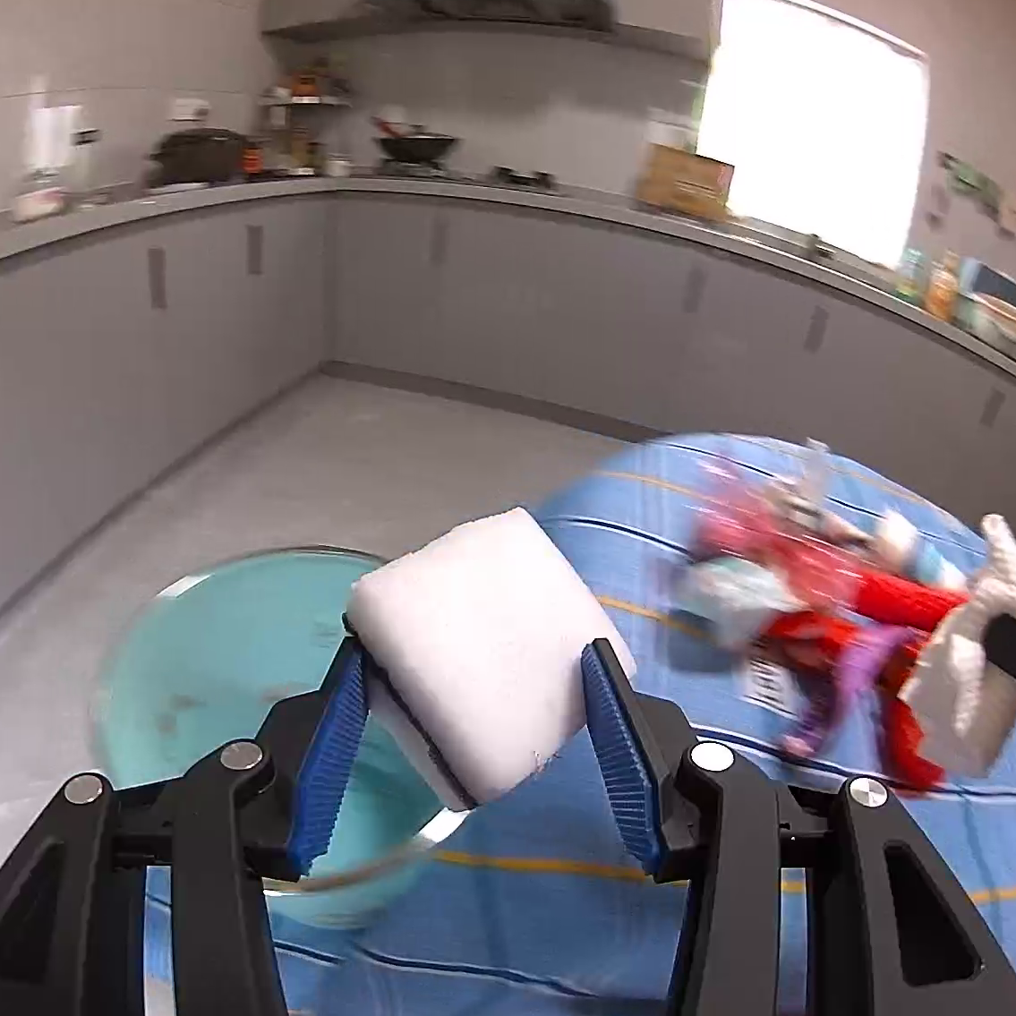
- From where the camera sits, is the round teal bin at (251, 632) closer or farther than the white sponge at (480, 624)?
- Farther.
- Does the round teal bin at (251, 632) appear to the left or to the right of the white sponge in the frame?
- Left.
- Does the white sponge measure more than 2 cm in width? (Y/N)
- Y.
